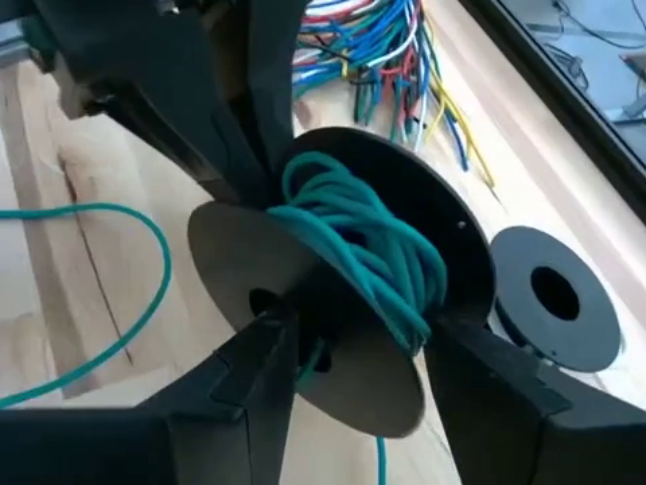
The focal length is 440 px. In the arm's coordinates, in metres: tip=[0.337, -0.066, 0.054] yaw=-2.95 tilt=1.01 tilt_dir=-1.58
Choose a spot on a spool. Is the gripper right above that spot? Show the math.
Spool: at (261, 270)
Going straight down, the gripper lands at: (364, 318)
Offset right in the image ≈ -0.027 m
Offset up in the image ≈ 0.009 m
Image right, in the arm's axes = (cos(yaw), sin(yaw)) = (cos(-2.95), sin(-2.95)) = (-0.982, -0.190)
Image up, in the arm's axes = (-sin(yaw), cos(yaw)) = (0.190, -0.982)
Move = offset right × image right + offset up × image up = -0.027 × (-0.982, -0.190) + 0.009 × (0.190, -0.982) = (0.028, -0.004) m
Goal = tip + move = (0.337, -0.066) + (0.028, -0.004) = (0.365, -0.070) m
Distance to move = √(0.028² + (-0.004)²) = 0.028 m
Lined up (within 0.02 m)? 0.028 ≥ 0.02, so no
